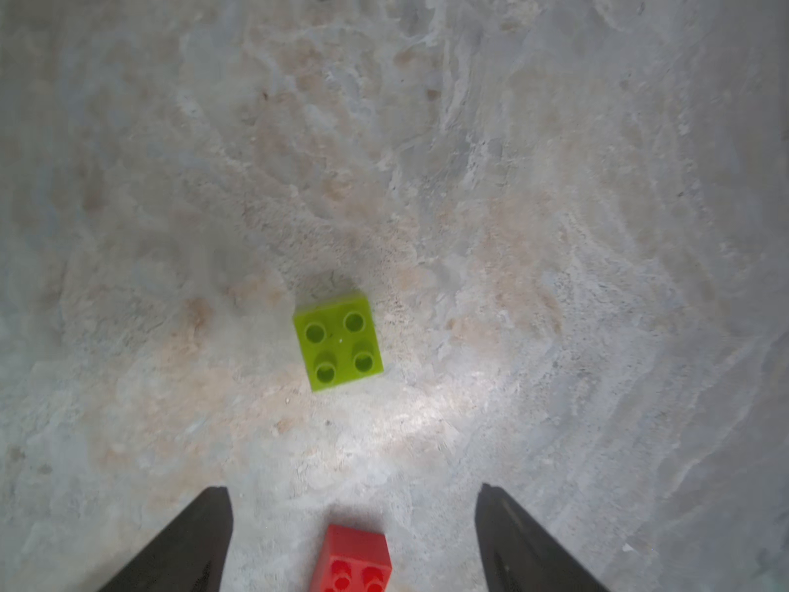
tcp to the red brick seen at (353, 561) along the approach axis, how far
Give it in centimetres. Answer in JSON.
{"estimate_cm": 2.6}
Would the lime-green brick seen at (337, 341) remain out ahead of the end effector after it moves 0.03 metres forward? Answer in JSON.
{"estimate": true}
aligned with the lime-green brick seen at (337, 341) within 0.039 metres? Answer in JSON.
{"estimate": true}
